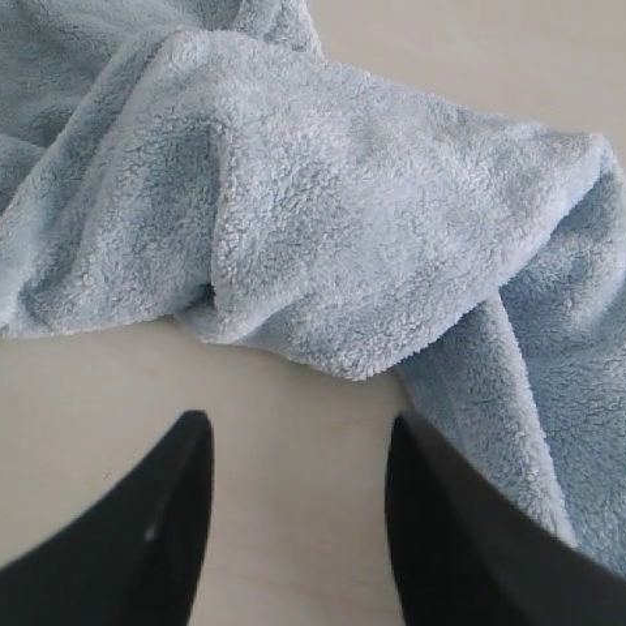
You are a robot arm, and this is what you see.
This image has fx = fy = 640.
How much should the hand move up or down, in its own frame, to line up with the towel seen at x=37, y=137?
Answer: 0.031 meters up
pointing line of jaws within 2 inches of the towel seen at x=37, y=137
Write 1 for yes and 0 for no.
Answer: 0
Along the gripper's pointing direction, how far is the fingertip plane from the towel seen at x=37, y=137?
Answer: approx. 0.205 meters
